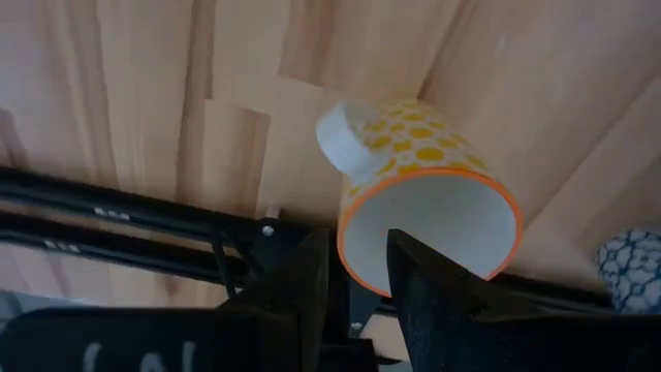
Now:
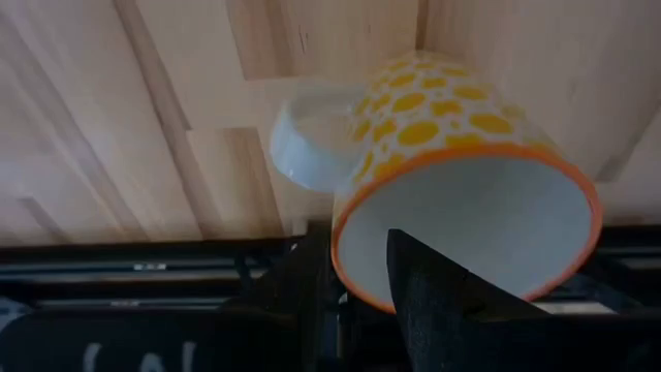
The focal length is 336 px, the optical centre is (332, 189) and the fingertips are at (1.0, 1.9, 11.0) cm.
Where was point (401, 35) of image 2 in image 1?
[409, 82]
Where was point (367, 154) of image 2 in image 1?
[390, 158]
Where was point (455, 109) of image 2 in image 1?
[453, 145]
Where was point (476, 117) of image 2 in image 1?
[465, 157]
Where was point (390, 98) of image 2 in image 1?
[405, 126]
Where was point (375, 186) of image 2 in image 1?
[393, 182]
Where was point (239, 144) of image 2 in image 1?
[248, 125]
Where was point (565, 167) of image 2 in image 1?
[511, 201]
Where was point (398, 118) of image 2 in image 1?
[414, 141]
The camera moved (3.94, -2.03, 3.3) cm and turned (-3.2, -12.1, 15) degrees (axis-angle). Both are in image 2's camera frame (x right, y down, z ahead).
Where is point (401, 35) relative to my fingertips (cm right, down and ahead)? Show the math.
Match in image 1: (409, 82)
Lens distortion: small
Corrected for the turn = (409, 82) rotated by (3.2, 12.1, -15) degrees = (454, 26)
Disparity in x = 454 - 401 = 53 px
Pixels from centre = 454 - 332 = 122 px
Depth = (focal length * move right - pixels from centre * move ahead) / disparity = (336 * 3.94 - 122 * 3.3) / 53 = (1323.84 - 402.6) / 53 = 921.24 / 53 = 17.4 cm
Right of the camera = (x - centre x) * depth / focal length = (401 - 332) * 17.4 / 336 = 3.6 cm
Down from the camera = (y - centre y) * depth / focal length = (35 - 189) * 17.4 / 336 = -8.0 cm
Offset = (right, down, depth) - fingertips = (3.6, -8.0, 17.4) - (1.0, 1.9, 11.0) = (2.6, -9.9, 6.4) cm
Would the fingertips close on that exact spot? no
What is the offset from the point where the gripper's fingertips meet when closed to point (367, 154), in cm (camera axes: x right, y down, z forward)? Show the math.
Match in image 1: (390, 158)
Lens distortion: small
Corrected for the turn = (390, 158) rotated by (3.2, 12.1, -15) degrees = (453, 112)
Disparity in x = 453 - 367 = 86 px
Pixels from centre = 453 - 332 = 121 px
Depth = (focal length * move right - pixels from centre * move ahead) / disparity = (336 * 3.94 - 121 * 3.3) / 86 = (1323.84 - 399.3) / 86 = 924.54 / 86 = 10.8 cm
Right of the camera = (x - centre x) * depth / focal length = (367 - 332) * 10.8 / 336 = 1.1 cm
Down from the camera = (y - centre y) * depth / focal length = (154 - 189) * 10.8 / 336 = -1.1 cm
Offset = (right, down, depth) - fingertips = (1.1, -1.1, 10.8) - (1.0, 1.9, 11.0) = (0.1, -3.0, -0.2) cm
Would the fingertips close on that exact spot? no
